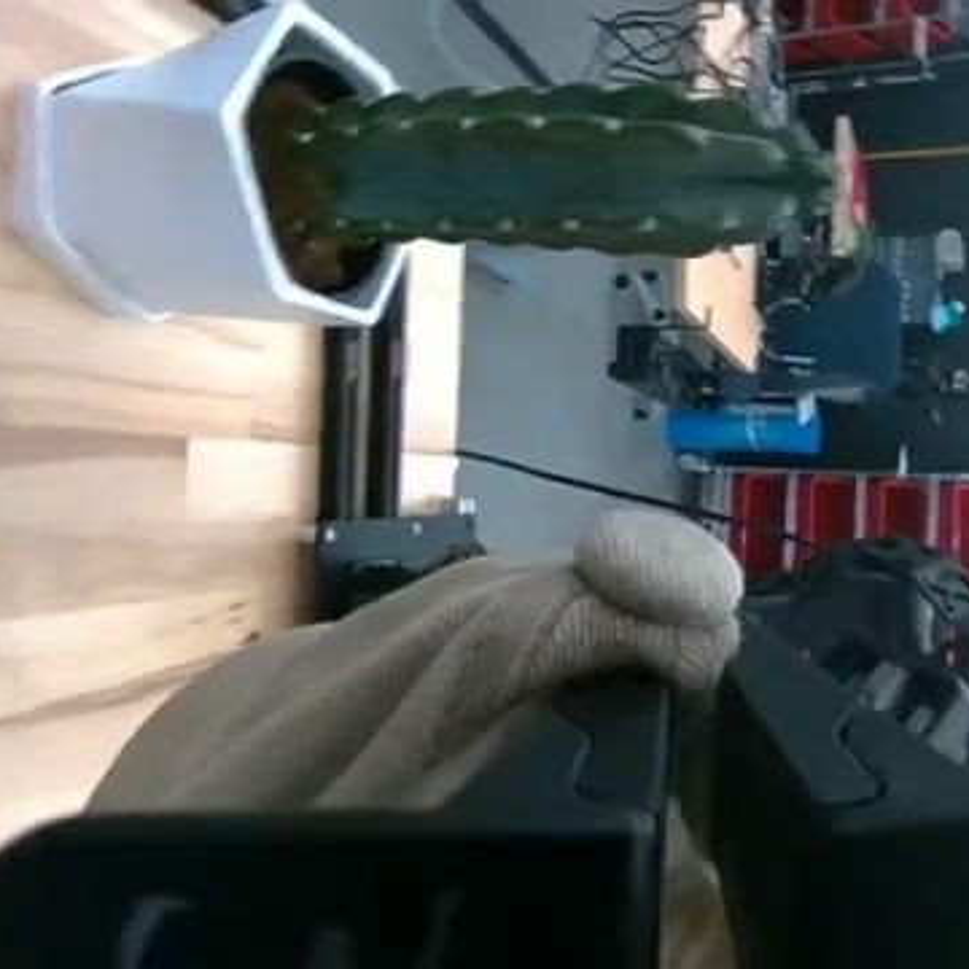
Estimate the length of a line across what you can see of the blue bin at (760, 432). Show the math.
True span ~ 72.5 cm
Opposite edges: (668, 432), (819, 432)
Span in the image = 819 - 668 = 151 px
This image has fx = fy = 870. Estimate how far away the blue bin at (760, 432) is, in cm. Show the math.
Depth = focal length * true span / span in the image = 870 * 72.5 / 151 = 417.7 cm
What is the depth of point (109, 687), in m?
0.466
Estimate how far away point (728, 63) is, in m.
1.914
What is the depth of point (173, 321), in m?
0.494
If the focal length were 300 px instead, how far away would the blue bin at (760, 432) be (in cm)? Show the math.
Depth = focal length * true span / span in the image = 300 * 72.5 / 151 = 144.0 cm
